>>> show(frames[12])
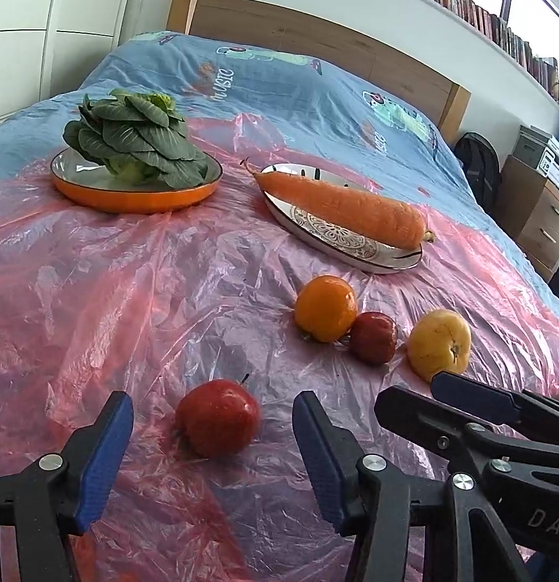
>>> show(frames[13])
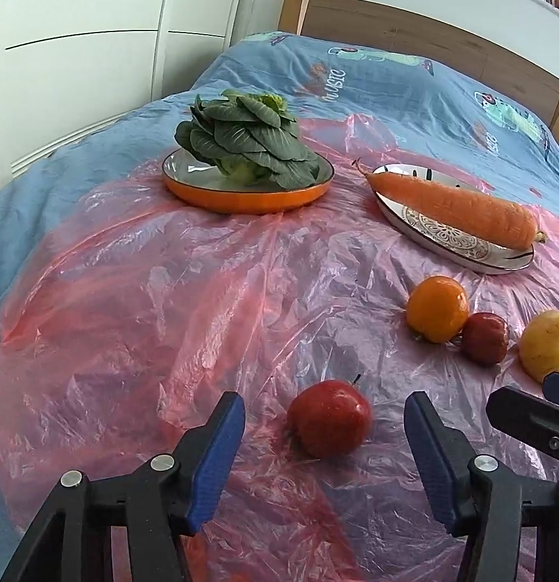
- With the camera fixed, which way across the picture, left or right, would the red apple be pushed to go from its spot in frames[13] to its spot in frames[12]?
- Left.
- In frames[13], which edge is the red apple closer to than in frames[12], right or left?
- Right.
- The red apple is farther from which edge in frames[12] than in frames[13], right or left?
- Right.
